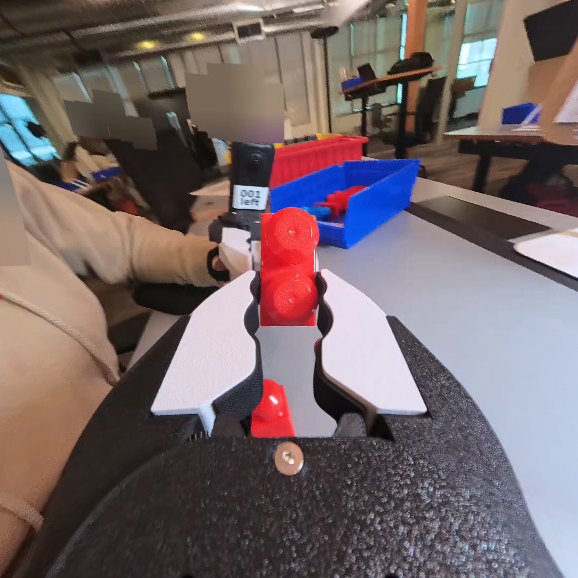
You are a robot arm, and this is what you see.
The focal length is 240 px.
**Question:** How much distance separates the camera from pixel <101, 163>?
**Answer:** 349.6 centimeters.

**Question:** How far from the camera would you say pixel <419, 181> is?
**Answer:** 74.8 centimeters.

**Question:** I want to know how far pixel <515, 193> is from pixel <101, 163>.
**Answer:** 479.5 centimeters.

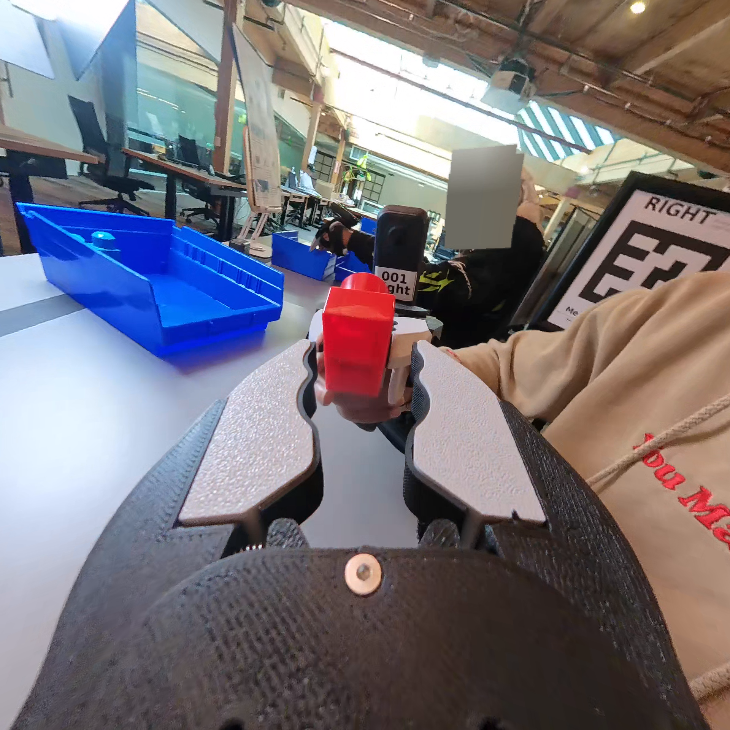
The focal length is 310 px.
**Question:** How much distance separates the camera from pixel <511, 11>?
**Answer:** 336.7 centimeters.

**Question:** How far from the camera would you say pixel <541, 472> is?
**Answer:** 7.2 centimeters.

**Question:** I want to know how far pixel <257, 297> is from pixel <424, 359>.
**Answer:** 47.8 centimeters.

